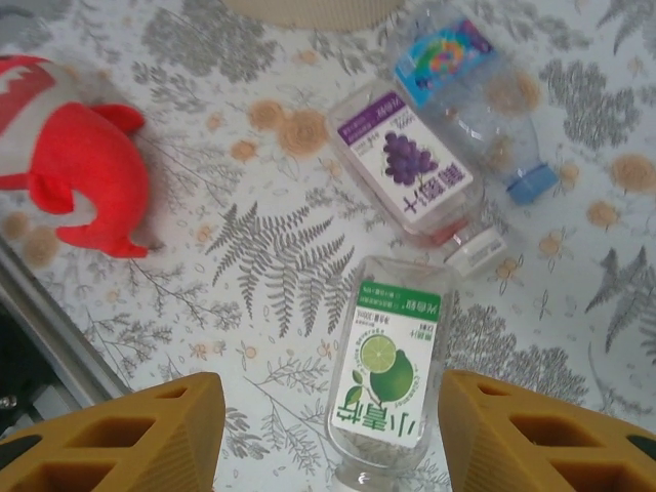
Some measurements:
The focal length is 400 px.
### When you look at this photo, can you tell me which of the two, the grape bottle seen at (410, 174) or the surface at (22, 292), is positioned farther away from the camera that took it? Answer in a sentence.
Of the grape bottle seen at (410, 174) and the surface at (22, 292), the one with the larger depth is the surface at (22, 292).

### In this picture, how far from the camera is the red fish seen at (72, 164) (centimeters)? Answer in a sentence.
The range from the camera to the red fish seen at (72, 164) is 31.6 centimeters.

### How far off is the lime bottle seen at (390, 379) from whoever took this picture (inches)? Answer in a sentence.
The lime bottle seen at (390, 379) has a depth from the camera of 9.8 inches.

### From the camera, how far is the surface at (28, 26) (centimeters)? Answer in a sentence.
Relative to the camera, the surface at (28, 26) sits at a depth of 45.6 centimeters.

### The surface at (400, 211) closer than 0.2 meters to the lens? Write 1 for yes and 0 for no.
0

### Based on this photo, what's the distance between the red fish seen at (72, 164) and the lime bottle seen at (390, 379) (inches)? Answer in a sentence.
Taking depth into account, the red fish seen at (72, 164) and the lime bottle seen at (390, 379) are 11.4 inches apart.

